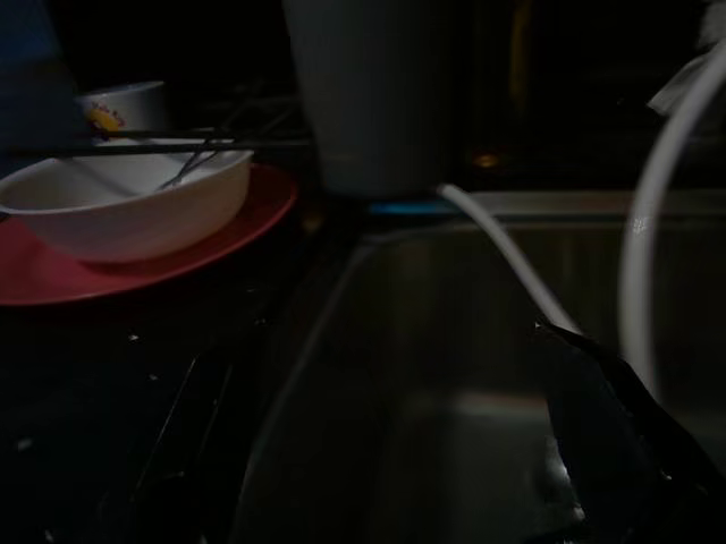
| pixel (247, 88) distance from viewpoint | 0.510 m. |
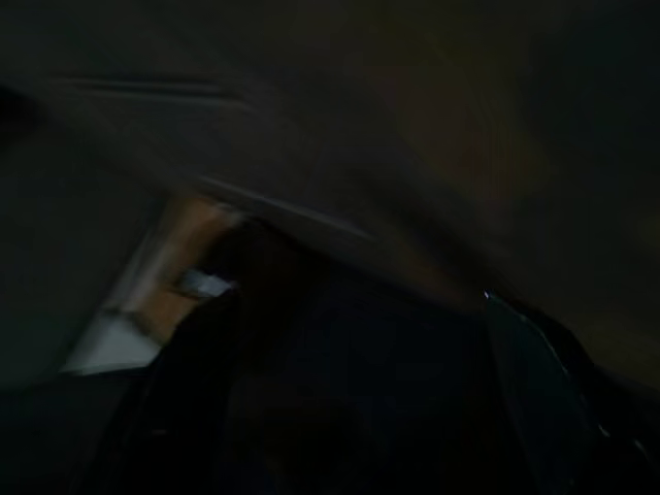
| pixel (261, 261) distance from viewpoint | 0.830 m. |
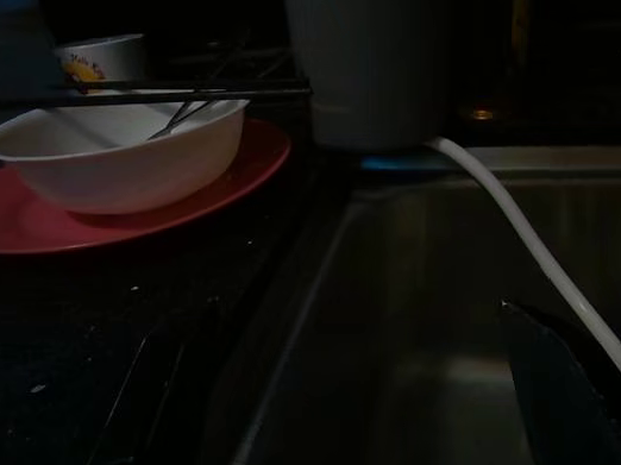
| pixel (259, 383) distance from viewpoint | 0.193 m. |
